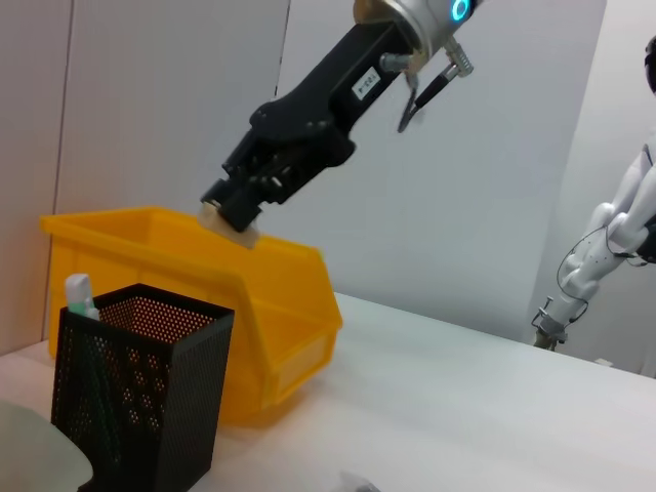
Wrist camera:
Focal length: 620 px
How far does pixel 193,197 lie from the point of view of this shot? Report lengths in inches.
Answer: It's 28.7in away.
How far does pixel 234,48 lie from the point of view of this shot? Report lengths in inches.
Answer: It's 29.1in away.
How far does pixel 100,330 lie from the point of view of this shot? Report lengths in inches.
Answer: It's 13.1in away.
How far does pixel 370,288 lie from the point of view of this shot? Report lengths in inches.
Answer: It's 34.7in away.
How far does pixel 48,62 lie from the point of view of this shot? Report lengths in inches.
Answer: It's 19.2in away.
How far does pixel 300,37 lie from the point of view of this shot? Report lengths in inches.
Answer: It's 33.3in away.
